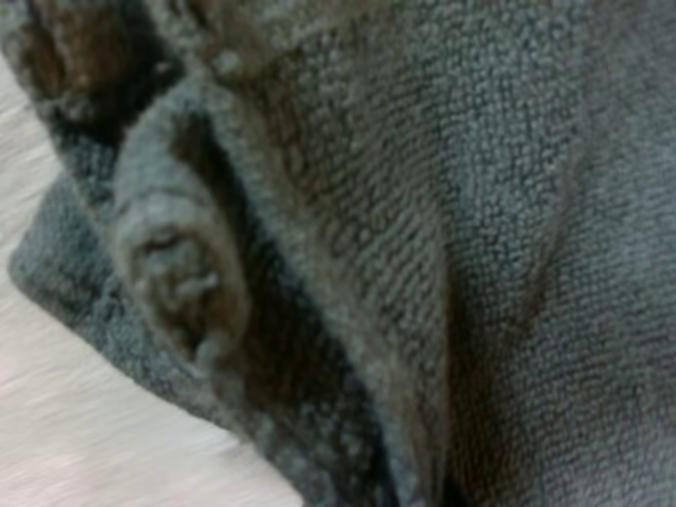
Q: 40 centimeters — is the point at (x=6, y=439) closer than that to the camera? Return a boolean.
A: True
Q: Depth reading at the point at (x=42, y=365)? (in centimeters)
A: Roughly 16.6 centimeters.
